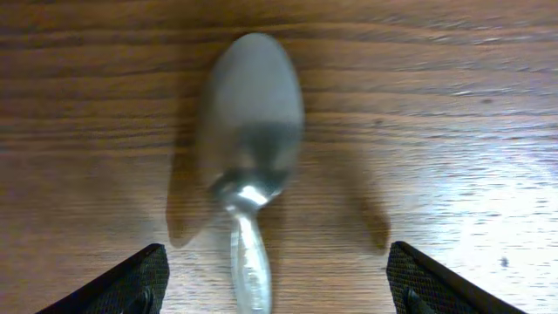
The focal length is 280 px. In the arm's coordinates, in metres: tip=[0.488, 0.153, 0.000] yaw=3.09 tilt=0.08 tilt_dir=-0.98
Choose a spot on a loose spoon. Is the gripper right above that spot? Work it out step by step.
Loose spoon: at (253, 149)
Where the gripper would land: (277, 246)
Error right in the image: about -0.006 m
Error up in the image: about 0.041 m
Image right, in the arm's axes = (cos(yaw), sin(yaw)) = (cos(3.09), sin(3.09)) = (-0.999, 0.052)
Image up, in the arm's axes = (-sin(yaw), cos(yaw)) = (-0.052, -0.999)
Move = error right * image right + error up * image up = -0.006 * (-0.999, 0.052) + 0.041 * (-0.052, -0.999) = (0.004, -0.041) m
Goal = tip + move = (0.488, 0.153) + (0.004, -0.041) = (0.492, 0.112) m
Length of the move = sqrt(0.004^2 + (-0.041)^2) = 0.041 m
Lined up (within 0.02 m)? 0.041 >= 0.02, so no
